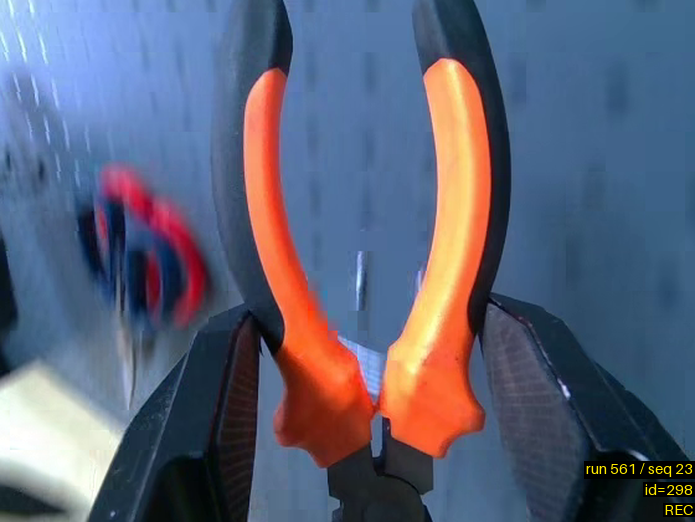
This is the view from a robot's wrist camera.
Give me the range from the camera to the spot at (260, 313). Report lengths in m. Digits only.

0.089

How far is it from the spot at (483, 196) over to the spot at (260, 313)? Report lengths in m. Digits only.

0.046

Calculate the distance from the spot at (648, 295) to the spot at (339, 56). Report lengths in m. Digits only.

0.121

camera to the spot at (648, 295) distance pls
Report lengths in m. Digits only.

0.145

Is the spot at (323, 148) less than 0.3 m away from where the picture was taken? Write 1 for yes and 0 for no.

1

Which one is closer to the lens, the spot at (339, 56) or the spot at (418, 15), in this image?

spot at (418, 15)

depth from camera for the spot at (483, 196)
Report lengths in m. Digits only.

0.090

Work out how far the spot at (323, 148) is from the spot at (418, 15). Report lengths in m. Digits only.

0.089

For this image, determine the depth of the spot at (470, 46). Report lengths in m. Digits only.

0.090

